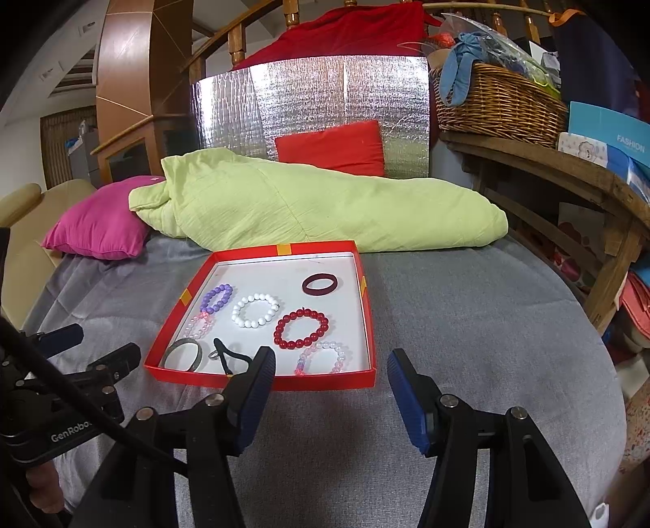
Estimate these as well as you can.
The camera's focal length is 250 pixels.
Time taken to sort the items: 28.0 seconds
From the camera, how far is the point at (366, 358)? 25.8 centimetres
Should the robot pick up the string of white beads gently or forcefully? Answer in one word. Gently
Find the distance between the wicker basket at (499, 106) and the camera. 40.9 centimetres
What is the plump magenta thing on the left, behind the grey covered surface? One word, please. Pillow
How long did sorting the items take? Sorting the items took 28.0 seconds.
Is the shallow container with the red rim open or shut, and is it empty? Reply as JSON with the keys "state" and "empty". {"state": "open", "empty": false}
